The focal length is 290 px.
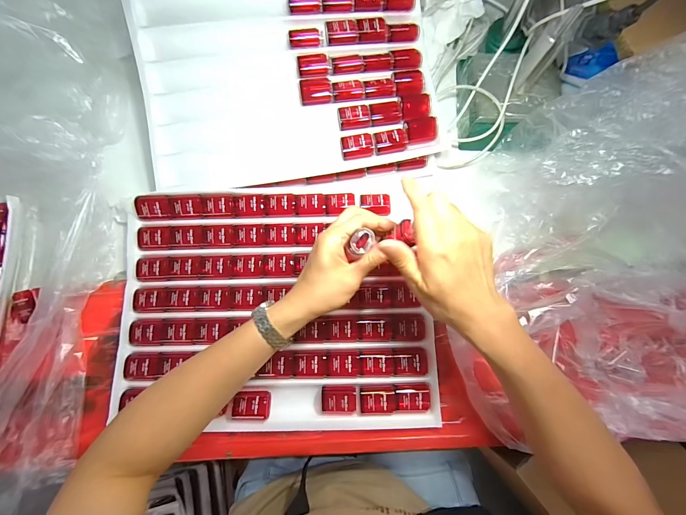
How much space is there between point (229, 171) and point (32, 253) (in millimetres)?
297

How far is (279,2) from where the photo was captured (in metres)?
0.398

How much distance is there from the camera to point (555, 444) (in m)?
0.251

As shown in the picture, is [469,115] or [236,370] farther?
[469,115]

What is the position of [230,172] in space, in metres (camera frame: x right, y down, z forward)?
(-0.157, -0.118, 0.407)

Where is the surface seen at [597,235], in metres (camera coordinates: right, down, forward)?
(0.349, -0.031, 0.401)

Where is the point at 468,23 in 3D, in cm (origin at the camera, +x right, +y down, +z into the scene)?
(18.6, -34.6, 43.2)

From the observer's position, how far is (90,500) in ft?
0.685

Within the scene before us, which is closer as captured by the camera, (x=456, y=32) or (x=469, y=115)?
(x=469, y=115)

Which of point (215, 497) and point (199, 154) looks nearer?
point (199, 154)

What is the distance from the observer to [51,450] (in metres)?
0.343

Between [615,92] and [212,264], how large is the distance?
0.473 metres

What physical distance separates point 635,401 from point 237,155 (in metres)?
0.583

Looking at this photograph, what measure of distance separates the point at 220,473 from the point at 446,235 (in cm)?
62.1

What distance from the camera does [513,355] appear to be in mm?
246

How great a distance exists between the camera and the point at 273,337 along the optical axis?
27.6 centimetres

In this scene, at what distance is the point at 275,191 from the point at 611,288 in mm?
437

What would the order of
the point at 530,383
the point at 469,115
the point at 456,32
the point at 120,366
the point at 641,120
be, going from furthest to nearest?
the point at 456,32 → the point at 469,115 → the point at 120,366 → the point at 641,120 → the point at 530,383

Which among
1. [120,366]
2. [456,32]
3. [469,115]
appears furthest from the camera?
[456,32]

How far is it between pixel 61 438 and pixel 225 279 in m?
0.266

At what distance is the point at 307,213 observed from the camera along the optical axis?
0.391 meters

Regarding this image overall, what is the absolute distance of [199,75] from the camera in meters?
0.404

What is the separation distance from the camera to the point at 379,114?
1.317ft
